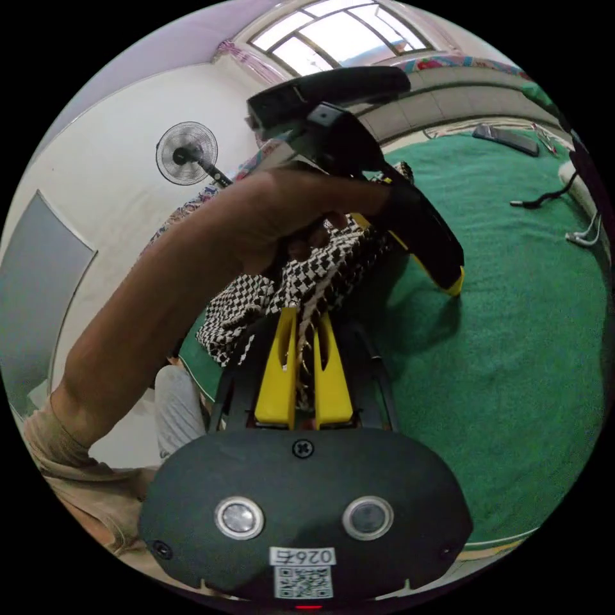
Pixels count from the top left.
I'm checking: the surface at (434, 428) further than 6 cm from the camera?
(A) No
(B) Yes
(B)
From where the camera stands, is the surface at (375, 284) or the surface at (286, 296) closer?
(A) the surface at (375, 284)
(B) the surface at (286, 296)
(A)
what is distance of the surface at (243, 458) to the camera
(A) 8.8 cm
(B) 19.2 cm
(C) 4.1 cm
(C)
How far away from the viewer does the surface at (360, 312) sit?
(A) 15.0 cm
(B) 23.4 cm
(B)
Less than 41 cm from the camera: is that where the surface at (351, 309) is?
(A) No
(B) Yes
(B)
